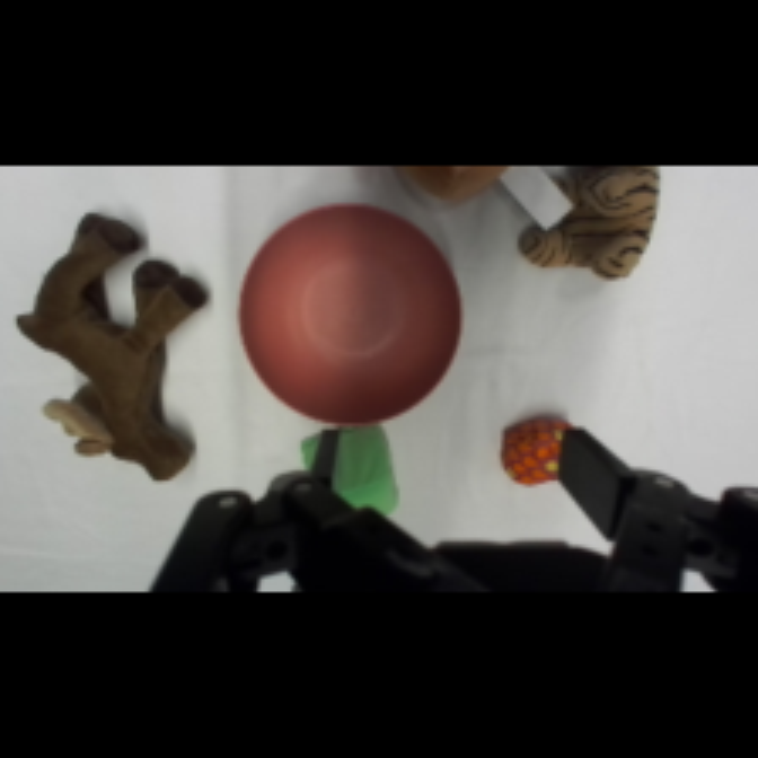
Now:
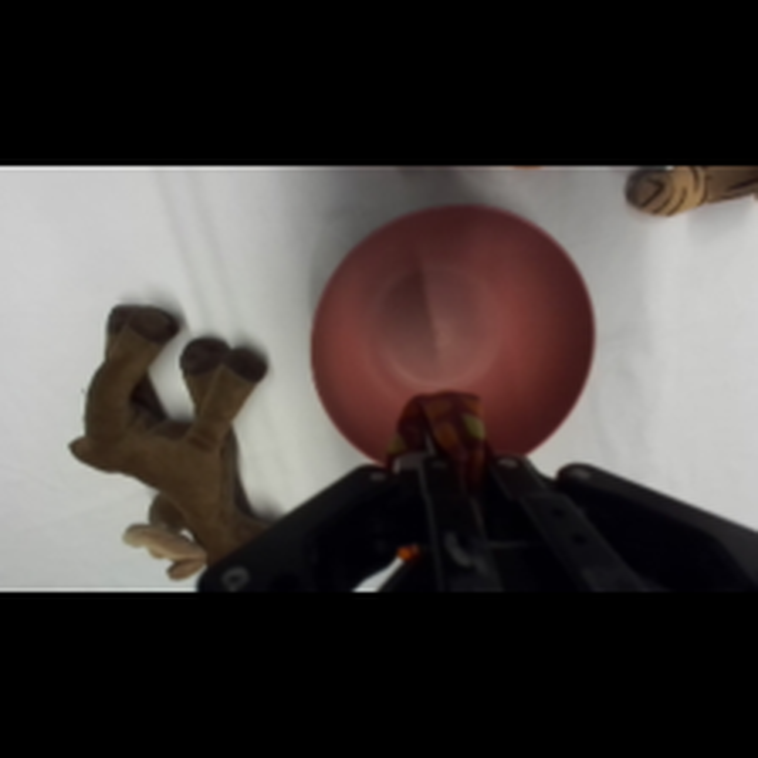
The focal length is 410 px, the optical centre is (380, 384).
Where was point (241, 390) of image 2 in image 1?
[180, 312]
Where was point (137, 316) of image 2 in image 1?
[106, 225]
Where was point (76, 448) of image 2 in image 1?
[22, 321]
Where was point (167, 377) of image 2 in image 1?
[119, 285]
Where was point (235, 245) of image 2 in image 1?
[205, 192]
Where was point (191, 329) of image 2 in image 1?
[150, 251]
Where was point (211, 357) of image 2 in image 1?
[161, 277]
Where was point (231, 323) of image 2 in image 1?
[186, 255]
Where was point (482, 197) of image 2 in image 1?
[410, 212]
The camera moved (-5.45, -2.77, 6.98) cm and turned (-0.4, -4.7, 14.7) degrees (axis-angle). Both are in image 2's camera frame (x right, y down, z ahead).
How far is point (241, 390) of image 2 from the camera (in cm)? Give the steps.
Same point in image 1: (180, 312)
Lens distortion: small
With the camera's turn undone = (180, 312) rotated by (0.4, 4.7, -14.7) degrees = (208, 359)
Shift in x = 208 - 241 = -33 px
Pixels from centre = 208 - 380 = -172 px
Depth = (focal length * move right - pixels from centre * move ahead) / shift = (410 * (-5.45) - (-172) * 6.98) / (-33) = (-2234.5 - (-1200.56)) / (-33) = -1033.94 / (-33) = 31.3 cm
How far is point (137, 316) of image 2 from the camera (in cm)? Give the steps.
Same point in image 1: (106, 225)
Lens distortion: small
With the camera's turn undone = (106, 225) rotated by (0.4, 4.7, -14.7) degrees = (122, 297)
Shift in y = 297 - 316 = -19 px
Pixels from centre = 297 - 384 = -87 px
Depth = (focal length * move down - pixels from centre * move ahead) / shift = (410 * (-2.77) - (-87) * 6.98) / (-19) = (-1135.7 - (-607.26)) / (-19) = -528.44 / (-19) = 27.8 cm
